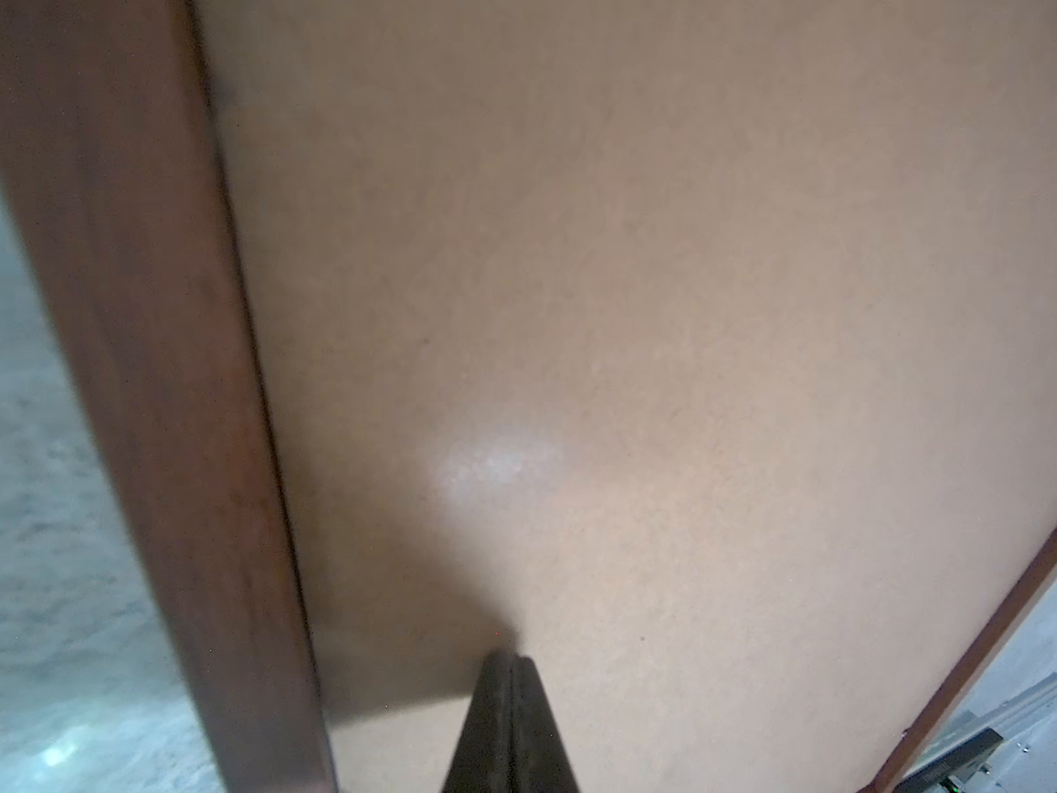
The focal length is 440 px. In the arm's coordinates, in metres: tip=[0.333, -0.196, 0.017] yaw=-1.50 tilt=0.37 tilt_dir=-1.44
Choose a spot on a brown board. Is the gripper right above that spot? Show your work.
Brown board: pixel (704, 282)
Spot straight below the gripper: (496, 668)
Error right in the image ≈ 0.034 m
Error up in the image ≈ 0.075 m
Image right, in the arm's axes = (cos(yaw), sin(yaw)) = (cos(-1.50), sin(-1.50)) = (0.071, -0.997)
Image up, in the arm's axes = (-sin(yaw), cos(yaw)) = (0.997, 0.071)
Move = error right × image right + error up × image up = 0.034 × (0.071, -0.997) + 0.075 × (0.997, 0.071) = (0.077, -0.029) m
Goal = tip + move = (0.333, -0.196) + (0.077, -0.029) = (0.410, -0.225) m
Length of the move = √(0.077² + (-0.029)²) = 0.082 m
Lined up (within 0.02 m)? 0.082 ≥ 0.02, so no
